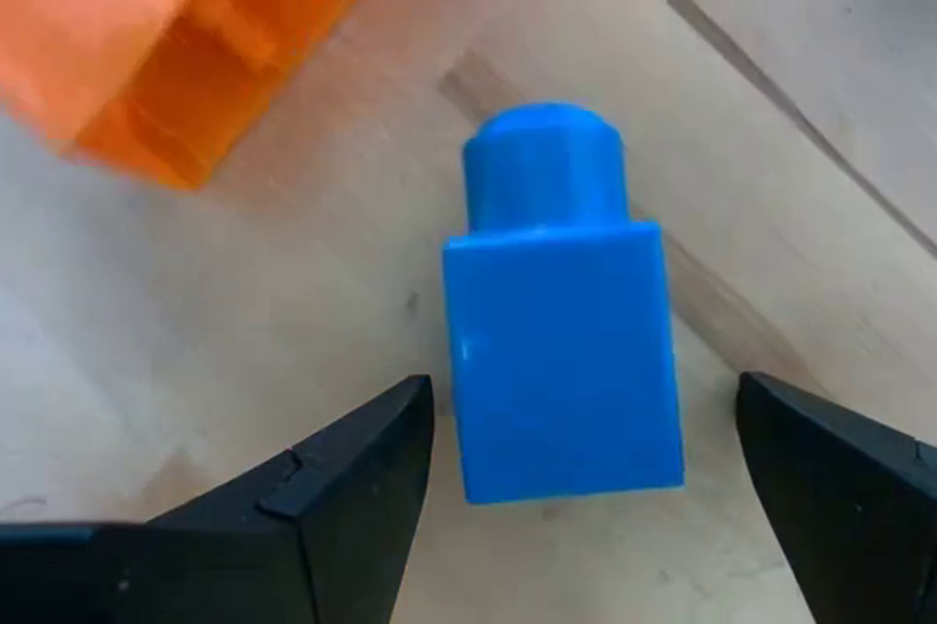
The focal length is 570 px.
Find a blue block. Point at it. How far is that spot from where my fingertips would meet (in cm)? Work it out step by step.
Where the fingertips would meet: at (599, 408), depth ≈ 10.9 cm
Blue block: at (556, 267), depth ≈ 8.0 cm
Forward = object depth - fingertip depth = 8.0 - 10.9 = -2.9 cm
Right of the fingertips ≈ -0.9 cm
Down from the fingertips ≈ -2.5 cm
Distance = sqrt(forward^2 + right^2 + down^2) = sqrt((-2.9)^2 + (-0.9)^2 + (-2.5)^2) = 3.9 cm
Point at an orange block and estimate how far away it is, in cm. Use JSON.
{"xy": [143, 78], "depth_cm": 8.4}
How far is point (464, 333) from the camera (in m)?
0.080
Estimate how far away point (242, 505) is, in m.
0.061
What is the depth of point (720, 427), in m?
0.111
